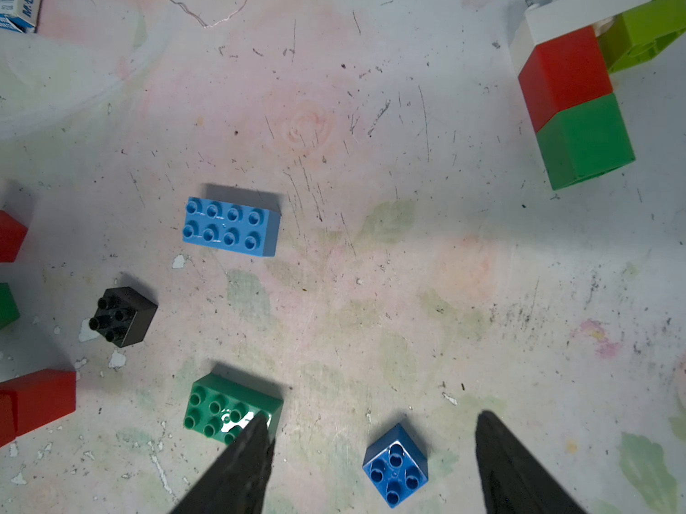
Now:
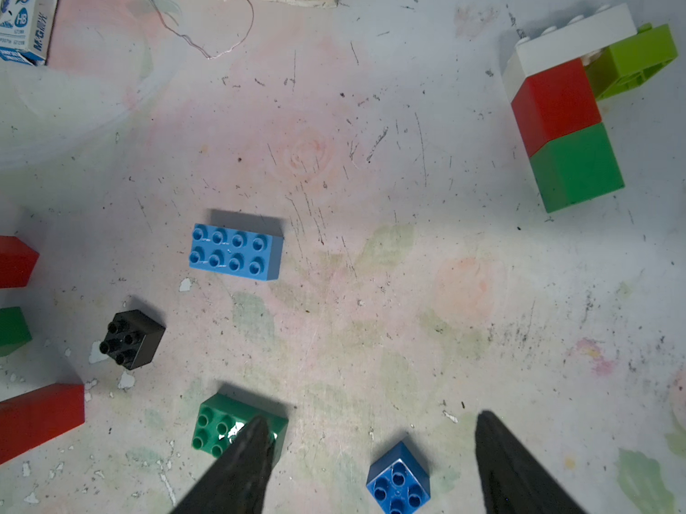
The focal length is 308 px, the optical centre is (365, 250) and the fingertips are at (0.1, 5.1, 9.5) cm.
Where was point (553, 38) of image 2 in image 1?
[564, 4]
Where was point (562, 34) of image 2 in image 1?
[573, 0]
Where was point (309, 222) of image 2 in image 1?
[307, 198]
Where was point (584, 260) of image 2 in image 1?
[590, 239]
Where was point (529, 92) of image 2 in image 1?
[538, 61]
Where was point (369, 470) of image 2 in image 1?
[366, 452]
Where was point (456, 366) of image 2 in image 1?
[456, 347]
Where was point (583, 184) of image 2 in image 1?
[592, 157]
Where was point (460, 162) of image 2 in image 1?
[464, 138]
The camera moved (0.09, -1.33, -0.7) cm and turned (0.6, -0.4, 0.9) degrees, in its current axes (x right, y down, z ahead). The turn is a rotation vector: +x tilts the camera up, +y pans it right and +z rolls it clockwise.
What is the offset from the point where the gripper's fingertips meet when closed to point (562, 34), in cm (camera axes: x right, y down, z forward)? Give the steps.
Same point in image 1: (573, 0)
Lens distortion: small
With the camera's turn undone = (573, 0) rotated by (-0.6, 0.4, -0.9) degrees = (570, 1)
Parallax in y = 1 − 34 = -33 px
Pixels from centre = 1 − 250 = -249 px
Depth = (focal length × move down − pixels from centre × move ahead) ÷ parallax = (308 × (-1.33) − (-249) × (-0.7)) ÷ (-33) = (-409.64 − 174.3) ÷ (-33) = -583.94 ÷ (-33) = 17.7 cm
Right of the camera ≈ 11.3 cm
Down from the camera ≈ -11.6 cm
From the fingertips = (right, down, depth) − fingertips = (11.3, -11.6, 17.7) − (0.1, 5.1, 9.5) = (11.2, -16.7, 8.2) cm
Between the fingers? no
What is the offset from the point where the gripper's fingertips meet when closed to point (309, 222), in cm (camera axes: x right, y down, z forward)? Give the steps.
Same point in image 1: (307, 198)
Lens distortion: small, but non-square pixels can throw off triangulation
Depth by eye ≈ 24.2 cm
Right of the camera ≈ -4.4 cm
Down from the camera ≈ -2.0 cm
From the fingertips = (right, down, depth) − fingertips = (-4.4, -2.0, 24.2) − (0.1, 5.1, 9.5) = (-4.5, -7.1, 14.7) cm
Between the fingers? no
